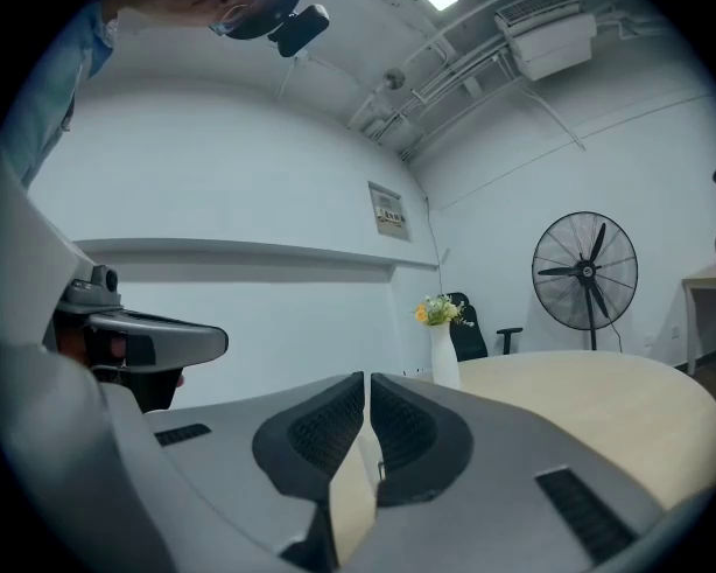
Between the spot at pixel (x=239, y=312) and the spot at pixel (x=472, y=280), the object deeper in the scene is the spot at pixel (x=472, y=280).
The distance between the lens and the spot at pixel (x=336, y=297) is 1.2 m.
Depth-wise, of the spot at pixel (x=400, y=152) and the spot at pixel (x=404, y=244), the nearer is the spot at pixel (x=404, y=244).
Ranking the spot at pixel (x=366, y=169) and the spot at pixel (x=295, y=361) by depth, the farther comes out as the spot at pixel (x=366, y=169).
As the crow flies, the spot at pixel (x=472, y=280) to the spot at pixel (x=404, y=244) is 0.9 m.
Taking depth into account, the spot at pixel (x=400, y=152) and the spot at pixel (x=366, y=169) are 1.0 m apart.
